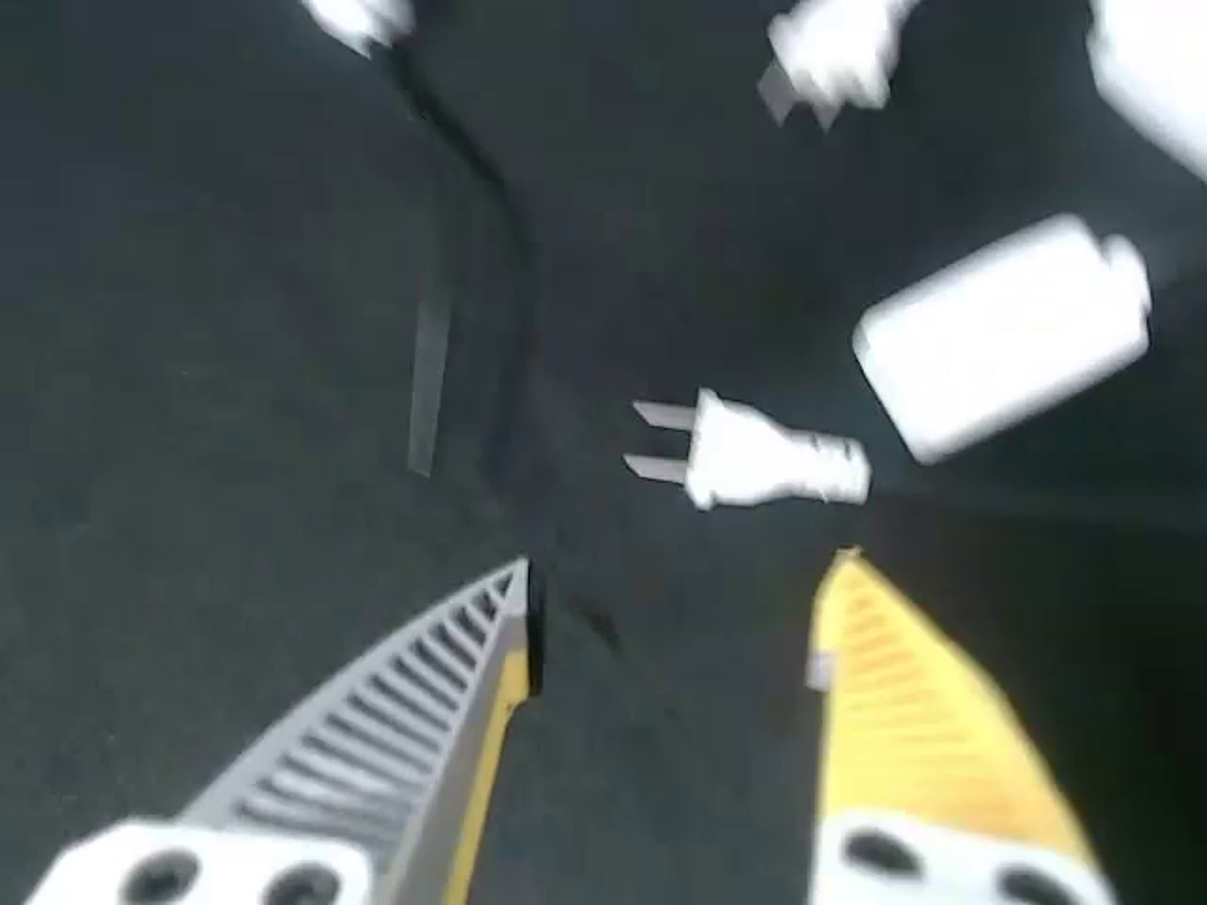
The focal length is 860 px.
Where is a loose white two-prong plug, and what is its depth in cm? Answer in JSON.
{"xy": [766, 457], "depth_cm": 20.1}
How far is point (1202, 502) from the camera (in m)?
0.180
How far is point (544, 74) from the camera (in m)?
0.224
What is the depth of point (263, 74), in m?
0.244
